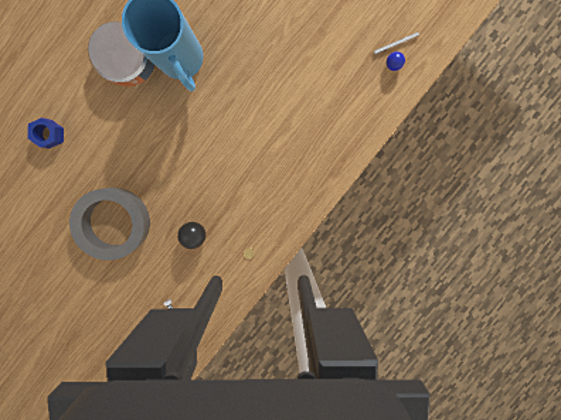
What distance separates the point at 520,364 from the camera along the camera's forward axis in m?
1.386

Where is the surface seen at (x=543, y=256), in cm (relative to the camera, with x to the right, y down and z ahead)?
(113.1, 19.5, 131.3)

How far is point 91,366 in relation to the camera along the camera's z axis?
0.524m

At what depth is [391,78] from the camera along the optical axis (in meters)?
0.470

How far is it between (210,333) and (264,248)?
6.75 inches

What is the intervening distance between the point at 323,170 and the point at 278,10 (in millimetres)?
257

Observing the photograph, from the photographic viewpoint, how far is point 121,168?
1.560 ft

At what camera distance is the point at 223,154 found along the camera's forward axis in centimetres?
47.8

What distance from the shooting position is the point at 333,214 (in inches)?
49.13

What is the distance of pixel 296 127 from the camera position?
476 millimetres

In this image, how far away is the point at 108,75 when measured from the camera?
0.421 meters

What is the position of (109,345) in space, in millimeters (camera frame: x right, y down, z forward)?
(-285, 224, 520)
